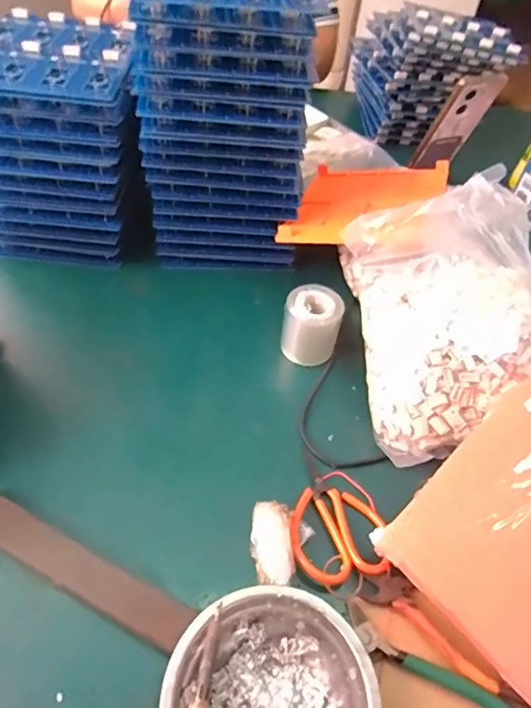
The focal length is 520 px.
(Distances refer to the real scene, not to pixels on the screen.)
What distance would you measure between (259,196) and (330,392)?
0.23 m

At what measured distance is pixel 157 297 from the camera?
600 millimetres

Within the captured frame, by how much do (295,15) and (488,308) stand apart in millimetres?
300

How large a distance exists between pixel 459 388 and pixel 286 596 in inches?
8.85

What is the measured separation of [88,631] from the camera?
0.36 m

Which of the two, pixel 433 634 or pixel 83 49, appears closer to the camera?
pixel 433 634

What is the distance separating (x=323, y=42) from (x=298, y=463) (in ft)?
2.87

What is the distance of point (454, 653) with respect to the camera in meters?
0.35

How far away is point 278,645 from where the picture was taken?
1.172ft

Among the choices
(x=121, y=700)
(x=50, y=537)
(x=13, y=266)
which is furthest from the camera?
(x=13, y=266)

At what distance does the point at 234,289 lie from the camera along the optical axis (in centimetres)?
62.2

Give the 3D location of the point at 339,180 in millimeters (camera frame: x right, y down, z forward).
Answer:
(99, -233, 694)

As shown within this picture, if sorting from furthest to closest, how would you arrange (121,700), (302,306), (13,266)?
(13,266) → (302,306) → (121,700)

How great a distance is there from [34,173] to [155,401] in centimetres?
27.5

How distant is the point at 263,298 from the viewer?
62.0cm

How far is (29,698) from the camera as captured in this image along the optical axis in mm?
331

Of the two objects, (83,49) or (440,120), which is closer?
(83,49)

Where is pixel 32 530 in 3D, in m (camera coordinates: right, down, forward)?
(-0.173, 0.131, 0.384)

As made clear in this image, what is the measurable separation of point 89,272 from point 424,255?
1.253ft

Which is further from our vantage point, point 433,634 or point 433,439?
point 433,439

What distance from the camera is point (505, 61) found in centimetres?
75.8

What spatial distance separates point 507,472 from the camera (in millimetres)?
386

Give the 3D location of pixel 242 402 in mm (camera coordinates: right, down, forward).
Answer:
(-22, 48, 507)
